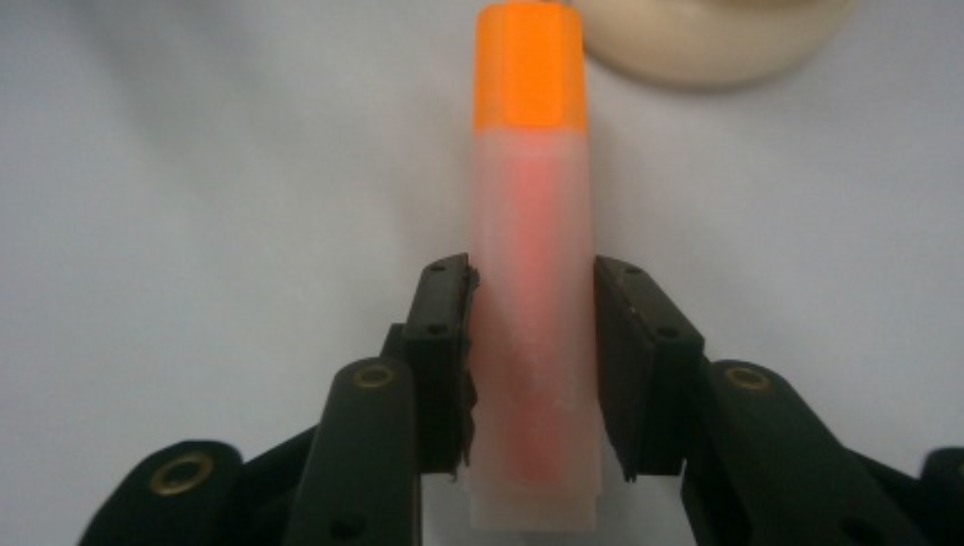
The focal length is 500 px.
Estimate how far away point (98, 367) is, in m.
0.12
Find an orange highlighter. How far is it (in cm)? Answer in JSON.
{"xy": [533, 469], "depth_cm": 7.7}
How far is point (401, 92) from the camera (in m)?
0.15
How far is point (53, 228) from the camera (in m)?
0.14
